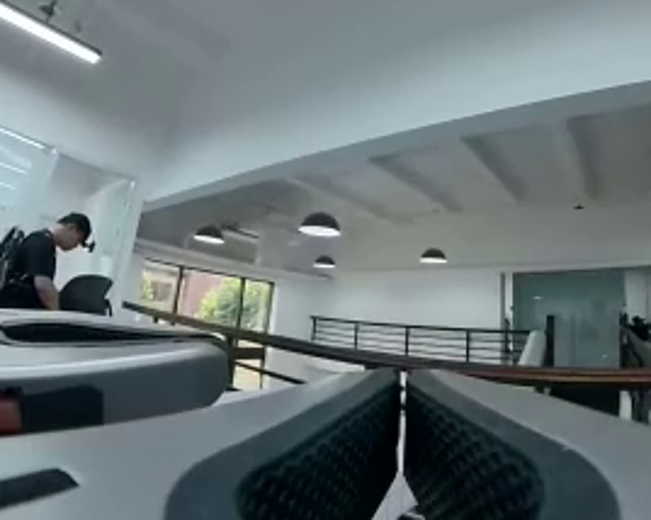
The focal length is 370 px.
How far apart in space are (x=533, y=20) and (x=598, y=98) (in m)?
0.487

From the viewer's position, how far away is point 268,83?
2601 millimetres

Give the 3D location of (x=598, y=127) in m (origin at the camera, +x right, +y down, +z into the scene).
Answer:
(3.028, -1.426, 3.167)

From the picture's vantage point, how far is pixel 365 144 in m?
1.846

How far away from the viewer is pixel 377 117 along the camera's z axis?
177.4 centimetres

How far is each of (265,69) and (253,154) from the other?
744 millimetres

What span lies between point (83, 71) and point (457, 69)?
12.141 feet

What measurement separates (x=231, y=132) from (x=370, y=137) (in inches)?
59.08

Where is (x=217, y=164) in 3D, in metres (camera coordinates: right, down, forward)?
(-0.888, -0.748, 2.916)

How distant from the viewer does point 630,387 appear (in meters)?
0.956

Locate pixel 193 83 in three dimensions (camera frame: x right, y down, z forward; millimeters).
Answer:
(-1511, -1847, 3715)

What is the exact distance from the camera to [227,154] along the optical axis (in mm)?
2835

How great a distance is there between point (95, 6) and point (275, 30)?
1739 millimetres

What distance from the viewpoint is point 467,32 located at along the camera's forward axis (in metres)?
1.435

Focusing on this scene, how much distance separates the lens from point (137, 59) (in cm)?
341.2

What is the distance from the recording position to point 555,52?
1.132 metres

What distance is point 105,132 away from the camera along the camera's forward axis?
3510mm

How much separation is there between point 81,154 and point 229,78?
1.714 m
